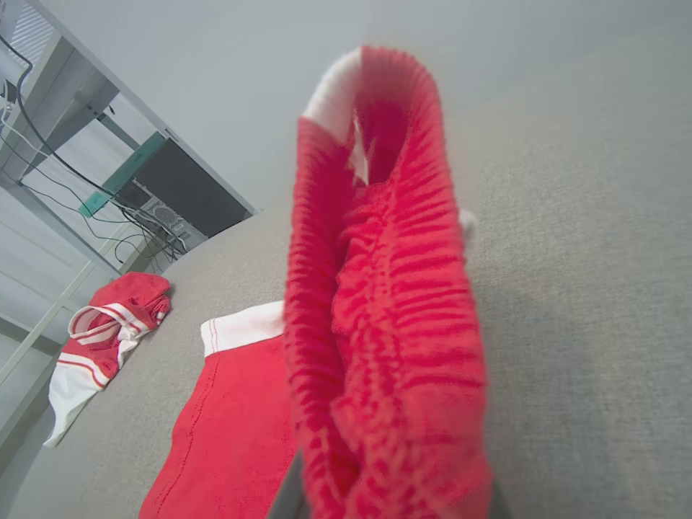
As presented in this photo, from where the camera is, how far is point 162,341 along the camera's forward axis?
0.411m

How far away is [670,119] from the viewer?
7.21 inches

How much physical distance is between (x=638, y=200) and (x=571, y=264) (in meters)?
0.048

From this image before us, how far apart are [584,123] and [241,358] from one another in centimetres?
28.2

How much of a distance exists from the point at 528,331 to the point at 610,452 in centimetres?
5.5

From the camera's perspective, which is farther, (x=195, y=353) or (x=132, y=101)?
(x=132, y=101)

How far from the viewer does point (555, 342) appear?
0.474ft

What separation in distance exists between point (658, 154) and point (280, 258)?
30.3 cm

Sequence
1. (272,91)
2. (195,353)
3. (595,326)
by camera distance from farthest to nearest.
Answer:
1. (272,91)
2. (195,353)
3. (595,326)

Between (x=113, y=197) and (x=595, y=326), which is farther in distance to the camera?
(x=113, y=197)

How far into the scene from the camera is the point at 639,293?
0.135m

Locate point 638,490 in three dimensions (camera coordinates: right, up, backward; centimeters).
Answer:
(9.4, -7.5, -10.2)

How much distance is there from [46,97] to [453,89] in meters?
0.907

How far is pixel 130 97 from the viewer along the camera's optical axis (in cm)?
76.3

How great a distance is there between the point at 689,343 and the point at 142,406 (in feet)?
1.299

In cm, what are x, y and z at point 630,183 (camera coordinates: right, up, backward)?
(15.0, 4.0, -17.1)

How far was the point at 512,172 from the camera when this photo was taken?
0.232 metres

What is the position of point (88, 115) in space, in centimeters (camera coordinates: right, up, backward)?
(-81.0, 45.5, -119.5)

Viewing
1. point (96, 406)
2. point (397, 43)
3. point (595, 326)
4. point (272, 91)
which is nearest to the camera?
point (595, 326)

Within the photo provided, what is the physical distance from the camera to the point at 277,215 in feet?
1.528

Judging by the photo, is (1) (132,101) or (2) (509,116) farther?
(1) (132,101)

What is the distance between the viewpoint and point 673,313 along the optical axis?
0.405ft

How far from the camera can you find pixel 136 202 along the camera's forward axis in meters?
1.156
